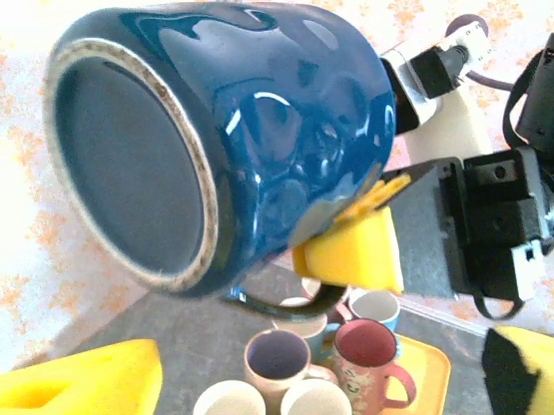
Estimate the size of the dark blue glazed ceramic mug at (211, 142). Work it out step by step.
Real span ≈ 10.2 cm
Endpoints: (44, 104), (375, 180)
Span in pixels = √((375 − 44)² + (180 − 104)²) = 340 px
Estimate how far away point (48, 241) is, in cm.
56.8
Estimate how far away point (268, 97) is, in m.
0.094
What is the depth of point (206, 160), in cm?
8.4
